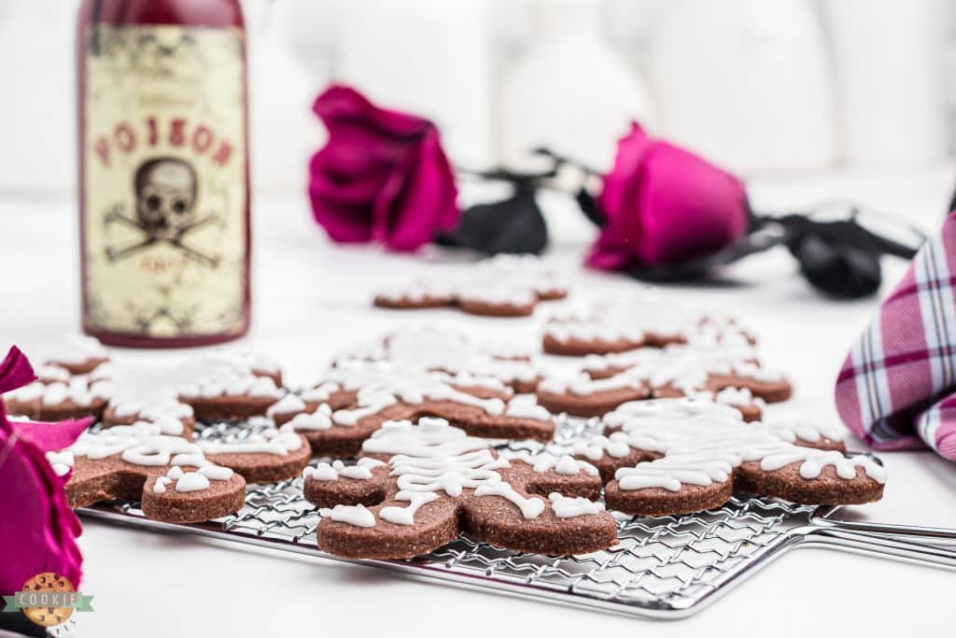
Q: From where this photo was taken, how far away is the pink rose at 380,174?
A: 85.2 centimeters.
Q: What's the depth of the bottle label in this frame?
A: 61.3 centimeters.
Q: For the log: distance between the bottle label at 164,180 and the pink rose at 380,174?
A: 24.7 centimeters.
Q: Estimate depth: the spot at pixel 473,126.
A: 111.6 centimeters.
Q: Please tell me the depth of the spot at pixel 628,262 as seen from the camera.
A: 80.7 centimeters.
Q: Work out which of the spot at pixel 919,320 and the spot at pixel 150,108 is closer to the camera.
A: The spot at pixel 919,320.
